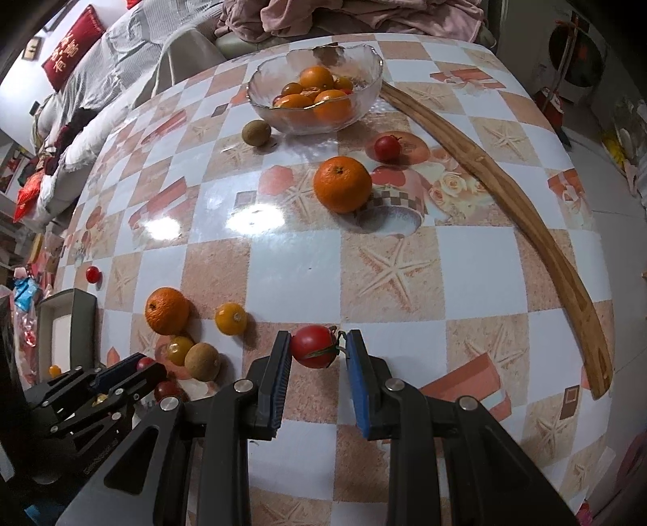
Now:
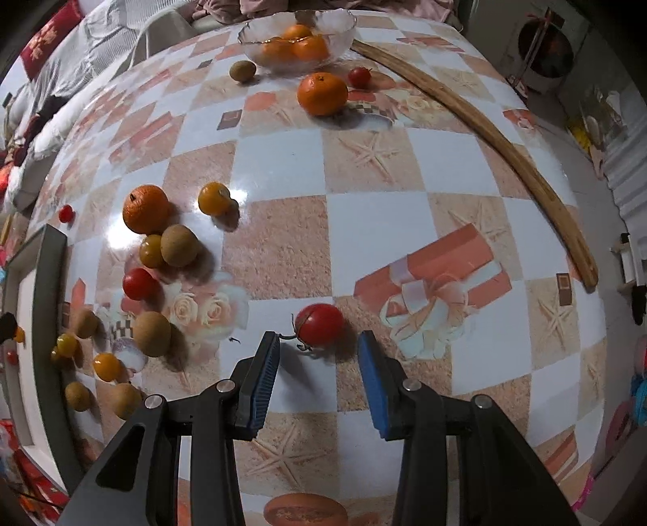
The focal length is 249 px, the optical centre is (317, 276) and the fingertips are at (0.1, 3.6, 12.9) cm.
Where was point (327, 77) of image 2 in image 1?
[347, 167]
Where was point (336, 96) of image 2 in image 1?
[356, 192]
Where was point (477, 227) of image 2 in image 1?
[491, 356]
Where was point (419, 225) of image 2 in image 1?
[430, 357]
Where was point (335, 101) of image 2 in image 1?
[356, 198]
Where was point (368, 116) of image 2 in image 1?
[395, 210]
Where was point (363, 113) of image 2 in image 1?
[389, 206]
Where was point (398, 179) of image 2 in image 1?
[419, 305]
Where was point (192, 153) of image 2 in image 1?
[207, 244]
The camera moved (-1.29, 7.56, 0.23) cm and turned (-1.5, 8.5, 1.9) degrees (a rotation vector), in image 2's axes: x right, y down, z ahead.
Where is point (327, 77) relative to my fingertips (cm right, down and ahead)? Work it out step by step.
In image 1: (347, 167)
Lens distortion: too large to triangulate
Depth ≈ 14.0 cm
Right of the camera ≈ 0.7 cm
Down from the camera ≈ -14.6 cm
Offset = (right, down, depth) − fingertips = (0.7, -14.6, 14.0) − (0.1, 3.6, 12.9) = (0.6, -18.2, 1.1) cm
Between the fingers? no
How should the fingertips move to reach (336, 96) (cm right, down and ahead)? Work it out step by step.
In image 1: (356, 192)
Lens distortion: too large to triangulate
Depth ≈ 14.5 cm
Right of the camera ≈ 1.3 cm
Down from the camera ≈ -13.0 cm
Offset = (right, down, depth) − fingertips = (1.3, -13.0, 14.5) − (0.1, 3.6, 12.9) = (1.2, -16.6, 1.6) cm
Between the fingers? no
